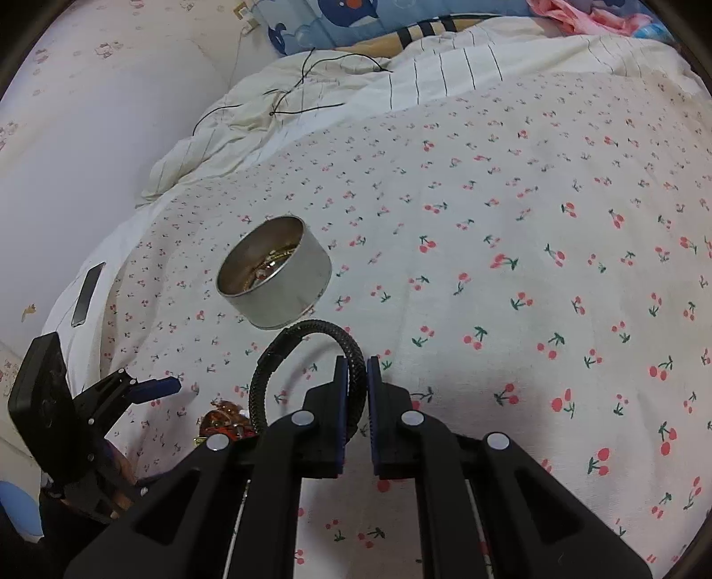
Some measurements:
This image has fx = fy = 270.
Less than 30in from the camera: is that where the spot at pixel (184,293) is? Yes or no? yes
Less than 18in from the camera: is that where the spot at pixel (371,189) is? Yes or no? yes
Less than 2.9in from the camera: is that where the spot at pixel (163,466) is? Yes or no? no
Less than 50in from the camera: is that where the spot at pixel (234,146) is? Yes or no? yes
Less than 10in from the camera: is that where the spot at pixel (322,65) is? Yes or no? no
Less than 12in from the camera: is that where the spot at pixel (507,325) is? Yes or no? yes
